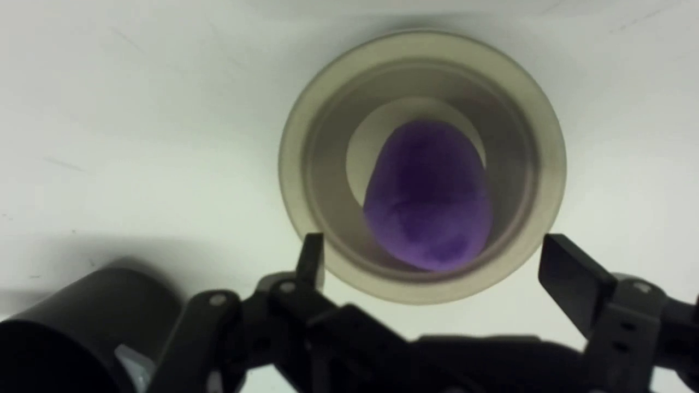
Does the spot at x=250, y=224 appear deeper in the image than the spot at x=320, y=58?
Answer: Yes
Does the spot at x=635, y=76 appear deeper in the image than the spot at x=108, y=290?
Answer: No
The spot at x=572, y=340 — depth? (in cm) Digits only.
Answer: 28.3
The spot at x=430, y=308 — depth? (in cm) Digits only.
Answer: 29.0
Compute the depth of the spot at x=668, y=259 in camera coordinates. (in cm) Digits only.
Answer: 25.6
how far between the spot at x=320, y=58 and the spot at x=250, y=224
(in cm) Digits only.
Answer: 12.5
